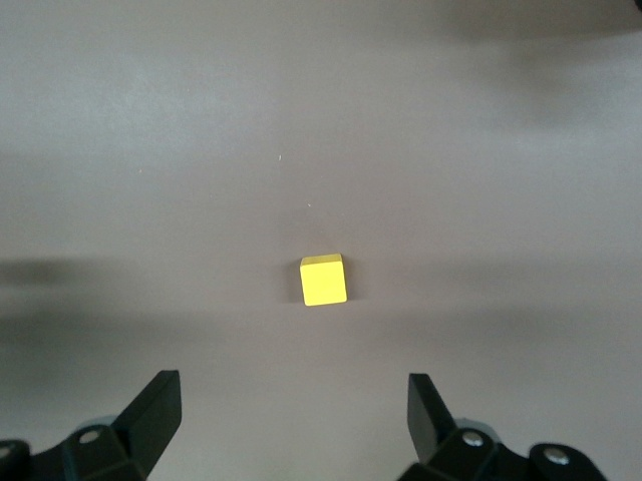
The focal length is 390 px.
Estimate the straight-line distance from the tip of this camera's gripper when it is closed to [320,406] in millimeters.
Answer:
398

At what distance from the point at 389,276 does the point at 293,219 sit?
0.141 meters

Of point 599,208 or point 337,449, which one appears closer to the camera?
point 599,208

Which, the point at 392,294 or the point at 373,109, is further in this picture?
the point at 392,294

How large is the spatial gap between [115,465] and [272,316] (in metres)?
0.412

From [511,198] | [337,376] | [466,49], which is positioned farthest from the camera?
[337,376]

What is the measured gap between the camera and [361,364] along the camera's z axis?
0.515m

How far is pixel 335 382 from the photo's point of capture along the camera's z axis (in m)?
0.520

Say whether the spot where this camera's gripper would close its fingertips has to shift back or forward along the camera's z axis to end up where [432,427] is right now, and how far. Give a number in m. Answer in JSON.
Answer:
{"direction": "back", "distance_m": 0.049}

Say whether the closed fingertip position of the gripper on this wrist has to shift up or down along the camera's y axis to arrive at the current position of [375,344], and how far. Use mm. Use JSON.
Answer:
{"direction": "down", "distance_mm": 74}

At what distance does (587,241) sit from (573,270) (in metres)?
0.040

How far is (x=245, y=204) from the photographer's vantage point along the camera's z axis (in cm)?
47.9

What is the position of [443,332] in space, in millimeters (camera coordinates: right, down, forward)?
(157, 118, 505)

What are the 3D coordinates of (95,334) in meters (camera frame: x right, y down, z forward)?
(-0.303, 0.123, 0.513)

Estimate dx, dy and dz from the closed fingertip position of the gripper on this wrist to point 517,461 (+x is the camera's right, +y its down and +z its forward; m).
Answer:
(0.062, -0.001, -0.061)

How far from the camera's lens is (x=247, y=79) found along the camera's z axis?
453mm

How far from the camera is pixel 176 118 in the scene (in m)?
0.462

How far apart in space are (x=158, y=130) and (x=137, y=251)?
153mm

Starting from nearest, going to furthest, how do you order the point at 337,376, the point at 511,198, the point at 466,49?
1. the point at 466,49
2. the point at 511,198
3. the point at 337,376

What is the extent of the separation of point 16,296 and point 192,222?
258mm

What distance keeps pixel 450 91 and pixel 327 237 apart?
226 mm

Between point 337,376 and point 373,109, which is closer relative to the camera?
point 373,109

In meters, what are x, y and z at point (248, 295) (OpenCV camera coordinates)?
(-0.097, 0.068, 0.500)

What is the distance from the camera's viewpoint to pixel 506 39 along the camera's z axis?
1.446 ft

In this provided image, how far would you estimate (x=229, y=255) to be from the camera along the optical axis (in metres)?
0.491

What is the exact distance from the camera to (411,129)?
1.510ft

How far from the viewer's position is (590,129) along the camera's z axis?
0.457 meters
